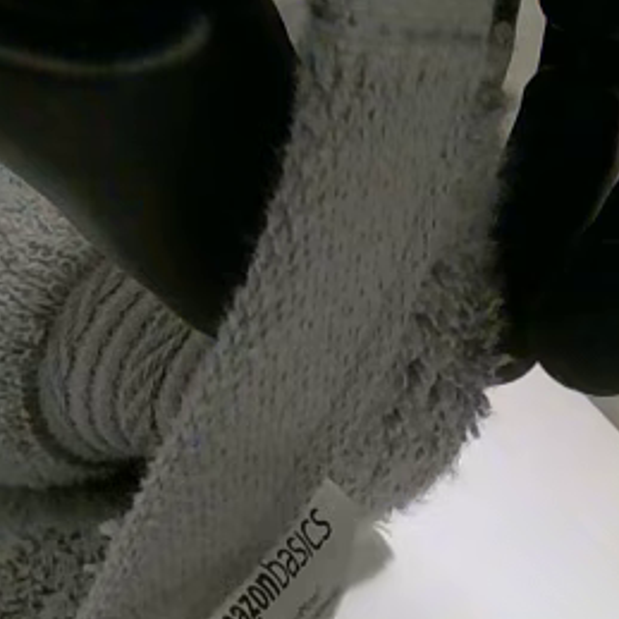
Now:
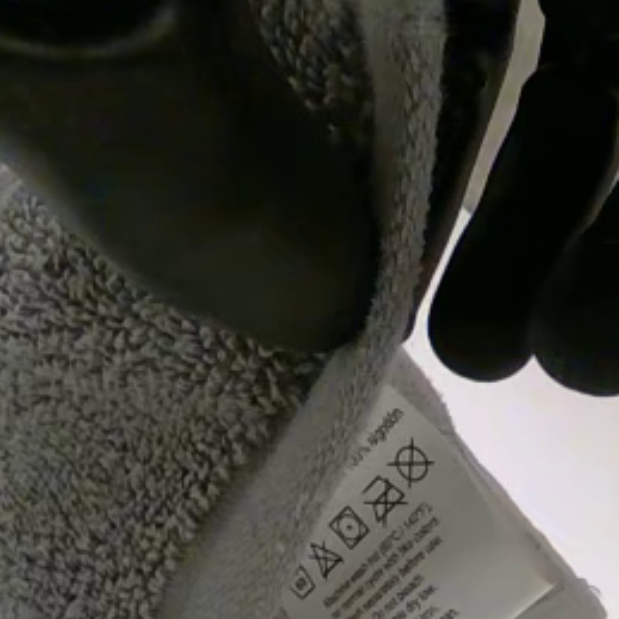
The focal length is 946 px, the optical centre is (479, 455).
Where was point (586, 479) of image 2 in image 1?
[597, 571]
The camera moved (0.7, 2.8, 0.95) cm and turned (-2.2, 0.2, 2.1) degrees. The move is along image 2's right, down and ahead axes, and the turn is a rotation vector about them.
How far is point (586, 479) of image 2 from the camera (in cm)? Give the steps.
Same point in image 1: (597, 571)
Lens distortion: small
With the camera's turn undone = (597, 571) rotated by (2.2, -0.2, -2.1) degrees = (597, 530)
Parallax in y = 530 - 479 = 51 px
Pixels from centre = 530 - 455 = 75 px
Depth = (focal length * move down - pixels from centre * move ahead) / parallax = (946 * 2.8 - 75 * 0.95) / 51 = (2648.8 - 71.25) / 51 = 2577.55 / 51 = 50.5 cm
